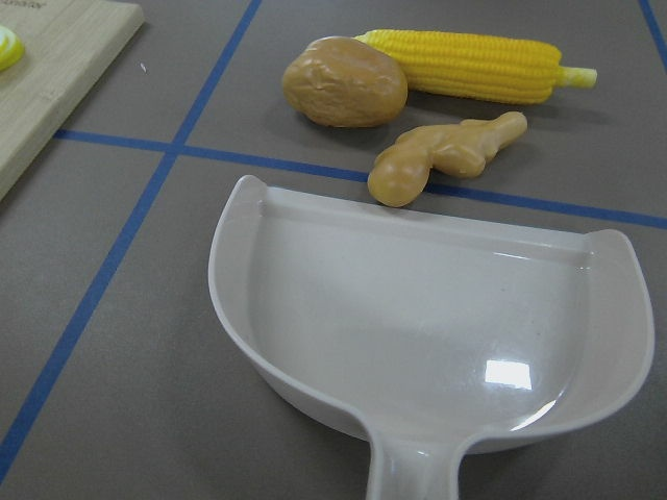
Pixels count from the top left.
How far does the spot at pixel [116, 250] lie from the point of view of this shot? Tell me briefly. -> About 30.6 centimeters from the camera.
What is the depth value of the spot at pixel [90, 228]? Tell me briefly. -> The camera is 31.6 centimeters from the spot at pixel [90, 228].
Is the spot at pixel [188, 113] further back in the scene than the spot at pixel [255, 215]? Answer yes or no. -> Yes.
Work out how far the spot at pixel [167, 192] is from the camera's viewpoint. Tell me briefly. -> The depth is 33.6 centimeters.
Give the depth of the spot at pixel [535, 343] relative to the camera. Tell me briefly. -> 27.3 centimeters, roughly.
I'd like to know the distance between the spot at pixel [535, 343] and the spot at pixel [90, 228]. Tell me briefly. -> Roughly 28.3 centimeters in a straight line.
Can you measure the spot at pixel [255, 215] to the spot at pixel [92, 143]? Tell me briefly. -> I'd say 15.0 centimeters.
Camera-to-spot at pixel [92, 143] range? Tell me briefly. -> Roughly 36.2 centimeters from the viewpoint.
